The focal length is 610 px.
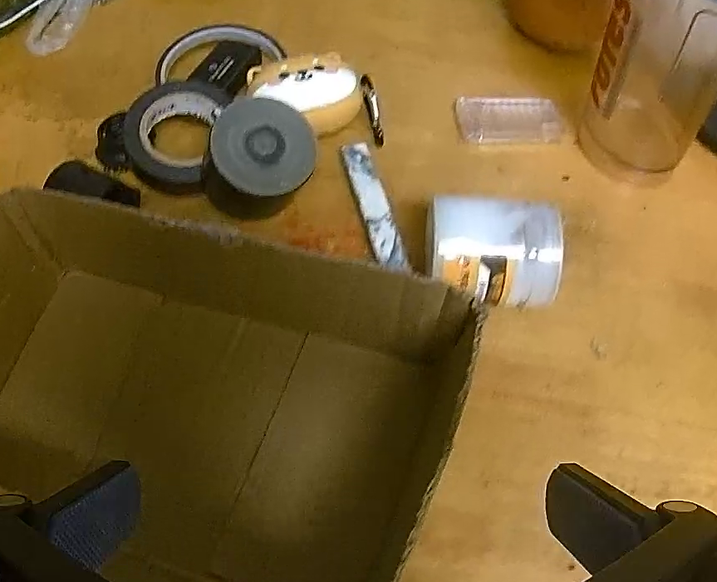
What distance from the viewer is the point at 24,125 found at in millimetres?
400

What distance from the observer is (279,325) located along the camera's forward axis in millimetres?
307

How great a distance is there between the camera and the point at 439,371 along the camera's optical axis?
0.943 ft

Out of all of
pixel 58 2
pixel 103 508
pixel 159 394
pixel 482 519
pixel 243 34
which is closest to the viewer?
pixel 103 508

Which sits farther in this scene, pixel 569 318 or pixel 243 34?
pixel 243 34

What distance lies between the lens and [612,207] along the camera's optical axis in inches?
14.14

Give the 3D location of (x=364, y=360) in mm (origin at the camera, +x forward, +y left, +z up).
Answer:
(301, -3, -34)

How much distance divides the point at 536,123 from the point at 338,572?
11.55 inches

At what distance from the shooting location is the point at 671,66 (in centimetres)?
28.6

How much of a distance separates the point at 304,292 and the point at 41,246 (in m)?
0.14

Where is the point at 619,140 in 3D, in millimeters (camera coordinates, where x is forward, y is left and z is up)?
(348, -158, 92)

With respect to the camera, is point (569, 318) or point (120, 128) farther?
point (120, 128)

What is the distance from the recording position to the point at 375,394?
29.3 cm

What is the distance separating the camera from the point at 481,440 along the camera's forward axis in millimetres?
287

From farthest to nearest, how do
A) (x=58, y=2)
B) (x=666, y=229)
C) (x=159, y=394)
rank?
(x=58, y=2) > (x=666, y=229) > (x=159, y=394)

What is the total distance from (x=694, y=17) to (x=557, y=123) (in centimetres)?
13.9

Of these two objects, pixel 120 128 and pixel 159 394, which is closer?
pixel 159 394

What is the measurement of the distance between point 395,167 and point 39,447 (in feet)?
0.84

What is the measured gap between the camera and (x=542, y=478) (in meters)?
0.28

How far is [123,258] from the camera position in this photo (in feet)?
0.97

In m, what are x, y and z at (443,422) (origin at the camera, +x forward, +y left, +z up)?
(0.233, -0.032, -0.050)

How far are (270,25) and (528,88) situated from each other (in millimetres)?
201

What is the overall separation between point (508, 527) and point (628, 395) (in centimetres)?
9.5
